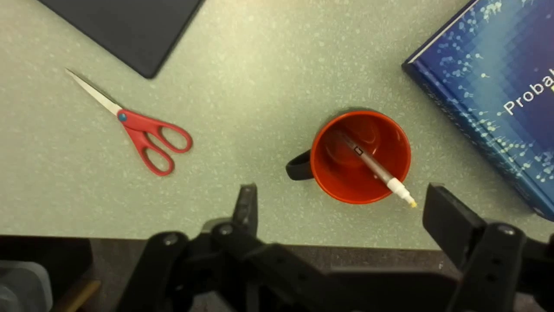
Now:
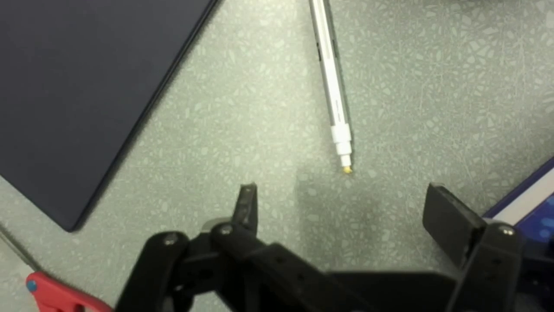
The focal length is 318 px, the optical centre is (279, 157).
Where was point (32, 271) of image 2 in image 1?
[120, 108]
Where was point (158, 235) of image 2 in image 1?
on the gripper
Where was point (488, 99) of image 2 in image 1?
out of view
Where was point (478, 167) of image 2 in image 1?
[413, 26]
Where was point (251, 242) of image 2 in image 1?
on the gripper
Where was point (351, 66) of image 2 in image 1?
out of view
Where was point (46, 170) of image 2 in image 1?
[128, 32]
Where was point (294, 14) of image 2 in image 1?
out of view
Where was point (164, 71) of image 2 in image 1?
out of view
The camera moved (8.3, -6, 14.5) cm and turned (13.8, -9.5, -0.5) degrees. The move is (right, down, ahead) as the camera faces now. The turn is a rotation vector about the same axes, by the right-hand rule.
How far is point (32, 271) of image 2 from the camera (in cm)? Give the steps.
Match in image 1: (120, 108)
Lens distortion: small
Corrected for the turn = (120, 108) rotated by (-13.8, 9.5, 0.5) degrees = (183, 185)
Parallax in x = 183 - 32 = 151 px
Pixels from centre = 183 - 279 = -96 px
Depth = (focal length · move right - pixels from centre · move ahead) / parallax = (318 · 8.3 - (-96) · 14.5) / 151 = (2639.4 - (-1392)) / 151 = 4031.4 / 151 = 26.7 cm
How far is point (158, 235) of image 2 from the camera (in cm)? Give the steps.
Match in image 1: it moves with the camera, so can't triangulate
Depth ≈ 11.0 cm
